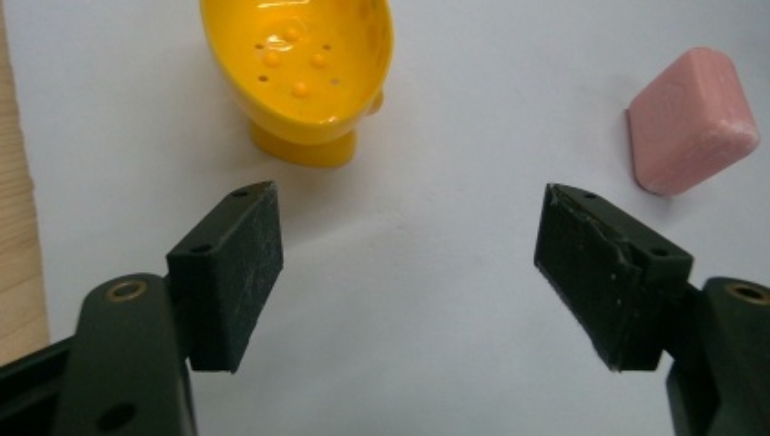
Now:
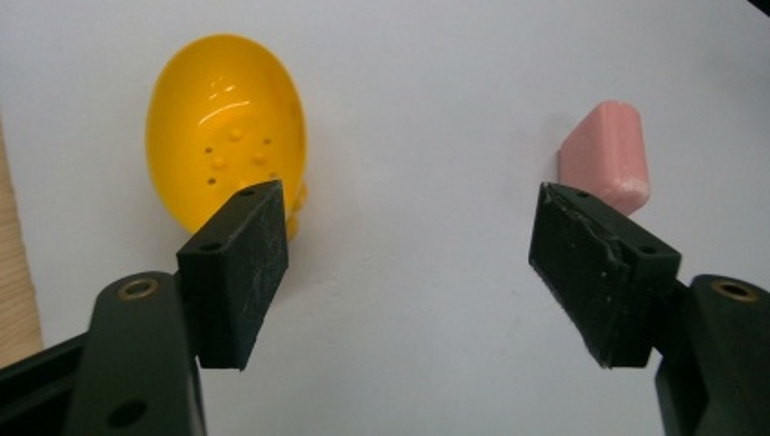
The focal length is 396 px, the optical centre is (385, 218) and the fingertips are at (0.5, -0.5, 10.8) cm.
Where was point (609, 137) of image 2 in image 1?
[705, 80]
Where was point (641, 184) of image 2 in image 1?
[751, 128]
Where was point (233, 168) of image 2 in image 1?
[288, 68]
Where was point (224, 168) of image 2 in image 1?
[278, 66]
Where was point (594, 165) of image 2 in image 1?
[690, 109]
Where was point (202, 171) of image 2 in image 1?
[254, 66]
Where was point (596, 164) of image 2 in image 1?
[693, 107]
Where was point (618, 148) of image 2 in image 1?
[718, 91]
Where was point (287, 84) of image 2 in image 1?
out of view
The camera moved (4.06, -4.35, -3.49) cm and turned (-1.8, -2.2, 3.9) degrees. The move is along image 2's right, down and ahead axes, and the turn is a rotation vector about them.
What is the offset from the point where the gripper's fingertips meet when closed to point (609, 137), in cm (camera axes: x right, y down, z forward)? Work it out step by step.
In image 1: (705, 80)
Lens distortion: small
Without the rotation = (705, 80) rotated by (1.8, 2.2, -3.9) degrees = (724, 38)
Disparity in x = 724 - 609 = 115 px
Pixels from centre = 724 - 385 = 339 px
Depth = (focal length · move right - pixels from centre · move ahead) / disparity = (396 · 4.06 - 339 · (-3.49)) / 115 = (1607.76 - (-1183.11)) / 115 = 2790.87 / 115 = 24.3 cm
Right of the camera ≈ 13.9 cm
Down from the camera ≈ -5.0 cm
From the fingertips = (right, down, depth) - fingertips = (13.9, -5.0, 24.3) - (0.5, -0.5, 10.8) = (13.4, -4.5, 13.5) cm
Between the fingers? no
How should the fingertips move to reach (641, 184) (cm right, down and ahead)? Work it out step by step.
In image 1: (751, 128)
Lens distortion: small
Without the rotation = (751, 128) rotated by (1.8, 2.2, -3.9) degrees = (776, 85)
Disparity in x = 776 - 641 = 135 px
Pixels from centre = 776 - 385 = 391 px
Depth = (focal length · move right - pixels from centre · move ahead) / disparity = (396 · 4.06 - 391 · (-3.49)) / 135 = (1607.76 - (-1364.59)) / 135 = 2972.35 / 135 = 22.0 cm
Right of the camera ≈ 14.4 cm
Down from the camera ≈ -1.9 cm
From the fingertips = (right, down, depth) - fingertips = (14.4, -1.9, 22.0) - (0.5, -0.5, 10.8) = (13.9, -1.4, 11.2) cm
Between the fingers? no
